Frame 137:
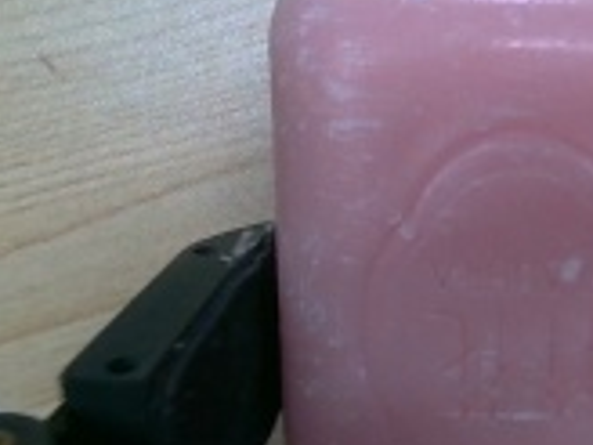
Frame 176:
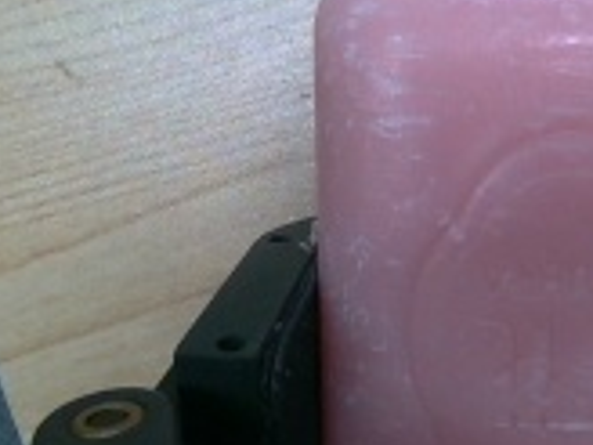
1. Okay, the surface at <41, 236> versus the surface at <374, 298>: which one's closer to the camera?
The surface at <374, 298> is nearer.
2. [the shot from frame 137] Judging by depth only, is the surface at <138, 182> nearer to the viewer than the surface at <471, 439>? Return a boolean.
false
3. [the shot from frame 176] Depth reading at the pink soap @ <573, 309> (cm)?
Close to 6.8 centimeters.
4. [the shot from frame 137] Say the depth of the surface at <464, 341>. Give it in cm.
Somewhere near 8.2 centimeters.
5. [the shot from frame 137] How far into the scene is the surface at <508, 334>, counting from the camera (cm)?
Looks like 8.1 centimeters.
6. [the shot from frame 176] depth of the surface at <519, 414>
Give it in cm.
Close to 7.1 centimeters.
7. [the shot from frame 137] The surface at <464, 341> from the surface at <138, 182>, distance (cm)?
Just about 5.9 centimeters.
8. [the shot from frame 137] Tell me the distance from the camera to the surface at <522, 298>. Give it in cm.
Estimated at 8.0 centimeters.
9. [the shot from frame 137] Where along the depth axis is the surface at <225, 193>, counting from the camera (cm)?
Looks like 11.8 centimeters.
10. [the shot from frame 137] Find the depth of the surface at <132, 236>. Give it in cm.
Estimated at 12.3 centimeters.
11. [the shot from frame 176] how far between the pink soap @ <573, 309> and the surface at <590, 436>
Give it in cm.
That's roughly 1.2 centimeters.
